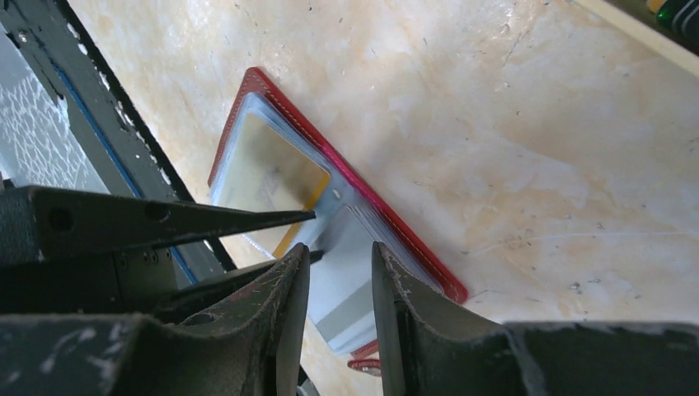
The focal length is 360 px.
Pulling a blind down over this picture from the top, which disappears first: the gold-tan card near (268, 177) or the light-blue card near (342, 285)? the gold-tan card
Hand placement for shoving the gold-tan card near (268, 177) toward the gripper: right or left side of it, from the camera's view? left
